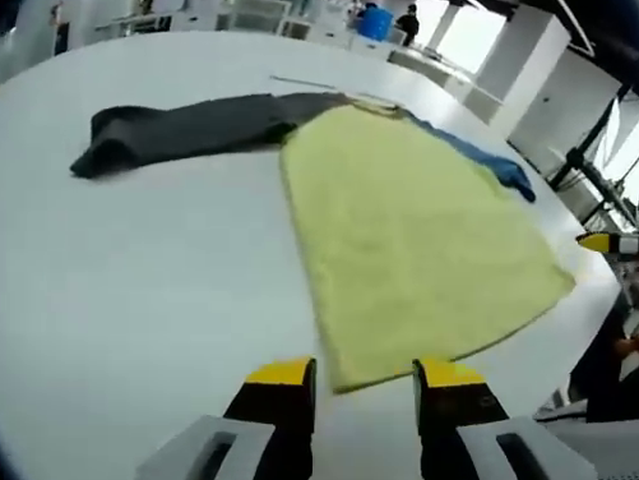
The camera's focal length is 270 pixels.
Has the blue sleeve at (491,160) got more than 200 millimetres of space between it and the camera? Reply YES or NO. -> YES.
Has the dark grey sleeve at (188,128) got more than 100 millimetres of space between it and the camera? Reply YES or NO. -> YES.
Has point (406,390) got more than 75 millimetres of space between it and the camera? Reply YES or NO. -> YES.
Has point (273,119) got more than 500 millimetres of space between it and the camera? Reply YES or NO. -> NO.
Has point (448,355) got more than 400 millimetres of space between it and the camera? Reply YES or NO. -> NO.
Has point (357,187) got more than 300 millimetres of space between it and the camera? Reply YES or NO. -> NO.
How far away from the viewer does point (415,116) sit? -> That's 465 millimetres.
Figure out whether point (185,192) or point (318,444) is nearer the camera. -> That would be point (318,444).
